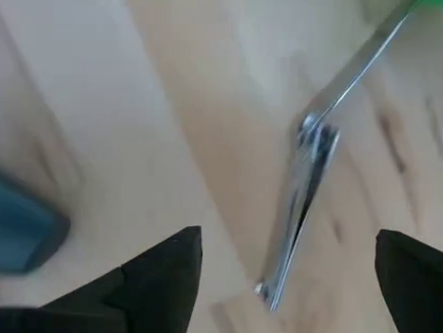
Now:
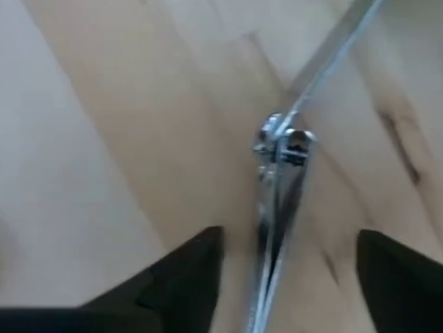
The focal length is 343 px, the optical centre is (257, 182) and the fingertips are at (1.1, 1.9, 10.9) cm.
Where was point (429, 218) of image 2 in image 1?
[409, 200]
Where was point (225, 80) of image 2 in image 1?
[274, 86]
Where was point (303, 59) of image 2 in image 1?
[329, 77]
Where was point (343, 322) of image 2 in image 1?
[345, 273]
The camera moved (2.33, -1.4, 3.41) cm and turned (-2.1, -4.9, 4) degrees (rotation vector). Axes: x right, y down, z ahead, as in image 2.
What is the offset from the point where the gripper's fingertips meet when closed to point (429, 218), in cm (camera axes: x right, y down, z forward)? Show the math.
Same point in image 1: (409, 200)
Lens distortion: small
With the camera's turn undone = (409, 200) rotated by (2.1, 4.9, -4) degrees = (446, 176)
Disparity in y = 176 - 218 = -42 px
Pixels from centre = 176 - 182 = -6 px
Depth = (focal length · move down - pixels from centre · move ahead) / disparity = (343 · (-1.4) - (-6) · 3.41) / (-42) = (-480.2 - (-20.46)) / (-42) = -459.74 / (-42) = 10.9 cm
Right of the camera = (x - centre x) · depth / focal length = (429 - 257) · 10.9 / 343 = 5.5 cm
Down from the camera = (y - centre y) · depth / focal length = (218 - 182) · 10.9 / 343 = 1.1 cm
From the fingertips = (right, down, depth) - fingertips = (5.5, 1.1, 10.9) - (1.1, 1.9, 10.9) = (4.4, -0.8, 0.0) cm
Between the fingers? maybe
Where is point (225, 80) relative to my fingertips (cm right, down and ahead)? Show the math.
Same point in image 1: (274, 86)
Lens distortion: small
With the camera's turn undone = (274, 86) rotated by (2.1, 4.9, -4) degrees = (297, 70)
Disparity in x = 297 - 225 = 72 px
Pixels from centre = 297 - 257 = 40 px
Depth = (focal length · move right - pixels from centre · move ahead) / disparity = (343 · 2.33 - 40 · 3.41) / 72 = (799.19 - 136.4) / 72 = 662.79 / 72 = 9.2 cm
Right of the camera = (x - centre x) · depth / focal length = (225 - 257) · 9.2 / 343 = -0.9 cm
Down from the camera = (y - centre y) · depth / focal length = (80 - 182) · 9.2 / 343 = -2.7 cm
From the fingertips = (right, down, depth) - fingertips = (-0.9, -2.7, 9.2) - (1.1, 1.9, 10.9) = (-2.0, -4.6, -1.7) cm
Between the fingers? no
